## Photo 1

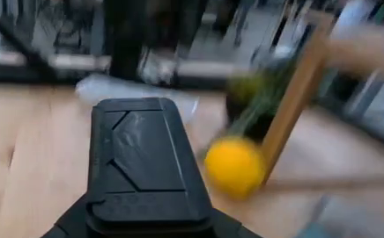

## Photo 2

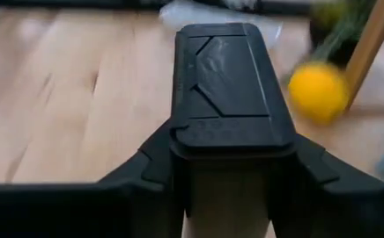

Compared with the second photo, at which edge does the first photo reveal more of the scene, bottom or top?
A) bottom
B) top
B
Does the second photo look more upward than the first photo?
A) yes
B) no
B
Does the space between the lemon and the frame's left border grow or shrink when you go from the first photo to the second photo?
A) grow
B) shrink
A
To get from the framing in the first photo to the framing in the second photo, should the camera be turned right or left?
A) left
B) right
A
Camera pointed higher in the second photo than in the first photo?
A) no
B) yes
A
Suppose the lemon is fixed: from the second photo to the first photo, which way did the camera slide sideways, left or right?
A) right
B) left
A
